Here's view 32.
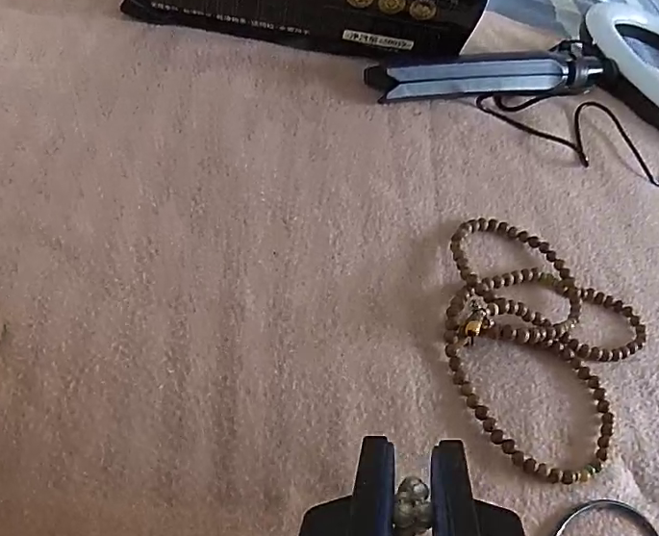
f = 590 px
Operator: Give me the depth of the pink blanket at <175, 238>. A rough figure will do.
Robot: roughly 27 cm
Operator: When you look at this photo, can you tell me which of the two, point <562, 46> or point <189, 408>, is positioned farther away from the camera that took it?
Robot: point <562, 46>
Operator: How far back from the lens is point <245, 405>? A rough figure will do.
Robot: roughly 23 cm
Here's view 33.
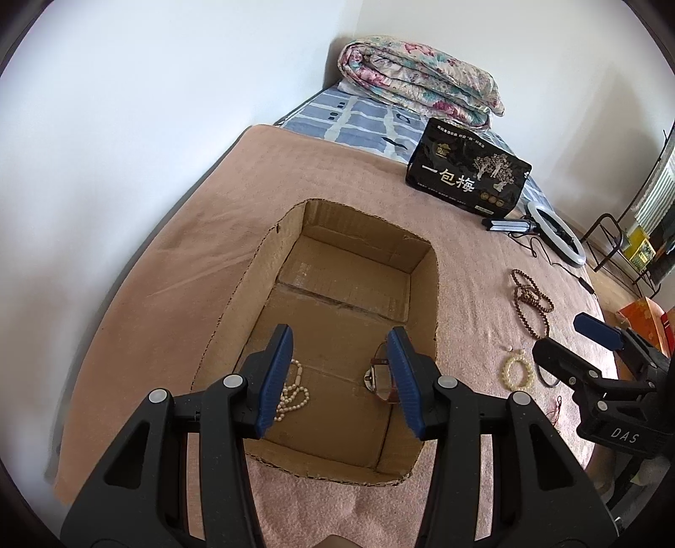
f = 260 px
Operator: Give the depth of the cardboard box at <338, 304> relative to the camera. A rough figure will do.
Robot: roughly 28 cm
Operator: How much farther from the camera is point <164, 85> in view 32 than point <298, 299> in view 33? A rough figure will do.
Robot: 5 cm
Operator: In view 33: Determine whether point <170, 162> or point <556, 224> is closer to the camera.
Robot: point <170, 162>
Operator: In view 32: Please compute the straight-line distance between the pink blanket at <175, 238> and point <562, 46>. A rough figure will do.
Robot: roughly 35 cm
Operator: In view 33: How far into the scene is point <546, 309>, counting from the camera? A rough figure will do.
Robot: roughly 35 cm
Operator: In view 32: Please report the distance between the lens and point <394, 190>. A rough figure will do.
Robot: roughly 32 cm
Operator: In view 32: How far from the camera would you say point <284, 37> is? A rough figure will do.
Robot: roughly 38 cm
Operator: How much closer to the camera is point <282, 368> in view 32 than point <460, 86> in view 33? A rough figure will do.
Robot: 55 cm
